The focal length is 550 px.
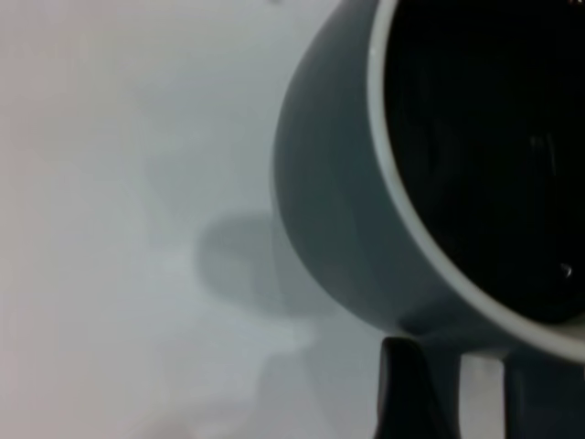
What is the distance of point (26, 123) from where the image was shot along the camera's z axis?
16.8cm

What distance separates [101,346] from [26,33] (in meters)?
0.10

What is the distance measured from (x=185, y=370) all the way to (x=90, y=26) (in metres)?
0.11

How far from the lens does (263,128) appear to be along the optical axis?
0.18 meters

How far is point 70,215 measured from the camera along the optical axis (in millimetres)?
169

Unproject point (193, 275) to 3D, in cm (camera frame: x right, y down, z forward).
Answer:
(-3.0, 1.6, 17.5)

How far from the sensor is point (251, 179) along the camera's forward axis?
0.18 meters

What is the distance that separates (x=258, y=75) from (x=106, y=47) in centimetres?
4.7

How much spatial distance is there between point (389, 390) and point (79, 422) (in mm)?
109

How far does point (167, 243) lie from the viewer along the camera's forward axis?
174 mm

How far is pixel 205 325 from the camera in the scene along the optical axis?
17.5 centimetres

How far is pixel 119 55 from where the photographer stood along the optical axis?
0.569 feet

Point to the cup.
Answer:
(338,202)

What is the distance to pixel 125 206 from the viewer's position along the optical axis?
17.2 centimetres

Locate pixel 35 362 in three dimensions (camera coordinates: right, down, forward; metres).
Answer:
(-0.075, 0.041, 0.166)
